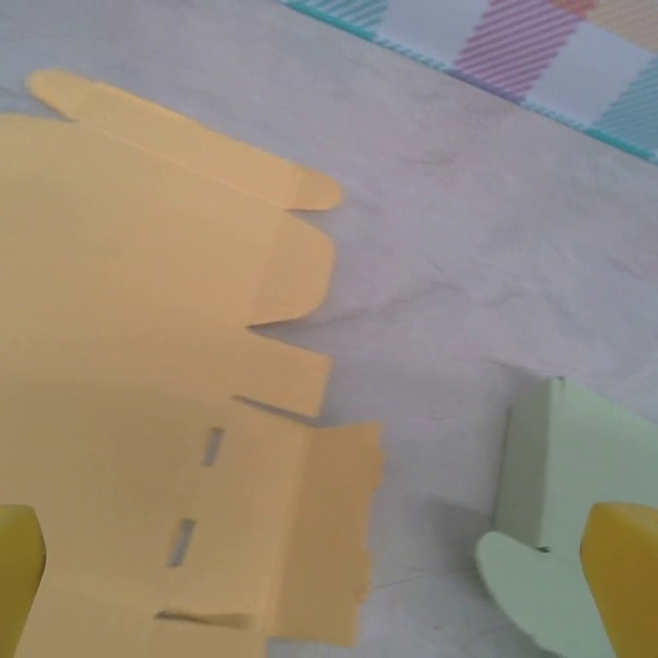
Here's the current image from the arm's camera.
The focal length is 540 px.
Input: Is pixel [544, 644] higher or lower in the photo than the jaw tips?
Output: Lower
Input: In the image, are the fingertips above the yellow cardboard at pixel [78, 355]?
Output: No
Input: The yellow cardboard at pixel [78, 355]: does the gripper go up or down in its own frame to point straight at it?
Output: Down
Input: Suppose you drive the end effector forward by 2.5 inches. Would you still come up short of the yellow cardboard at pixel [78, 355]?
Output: Yes
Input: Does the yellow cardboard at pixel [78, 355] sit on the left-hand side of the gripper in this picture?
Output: Yes
